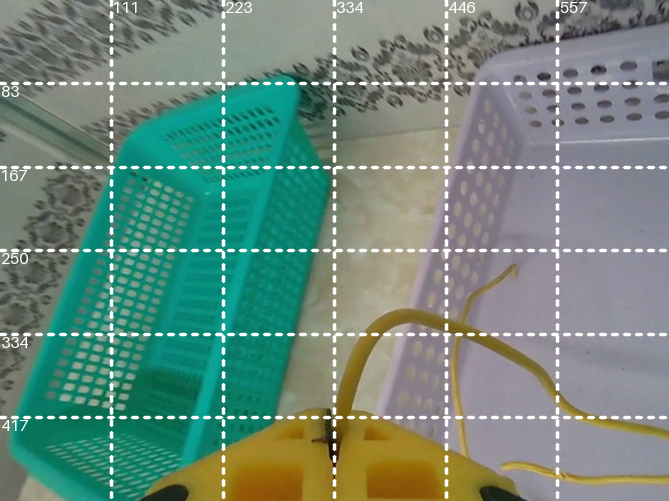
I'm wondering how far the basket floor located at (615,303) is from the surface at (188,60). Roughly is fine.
15 inches
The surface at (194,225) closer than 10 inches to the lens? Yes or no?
no
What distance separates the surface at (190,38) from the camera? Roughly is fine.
15 inches
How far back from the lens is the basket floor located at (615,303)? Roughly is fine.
11 inches
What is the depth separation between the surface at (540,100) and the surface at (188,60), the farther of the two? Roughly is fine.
5 inches
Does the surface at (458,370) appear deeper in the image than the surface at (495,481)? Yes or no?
yes
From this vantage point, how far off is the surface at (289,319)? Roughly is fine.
15 inches
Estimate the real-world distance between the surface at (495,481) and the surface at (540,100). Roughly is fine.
12 inches
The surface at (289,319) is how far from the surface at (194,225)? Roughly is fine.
9 inches
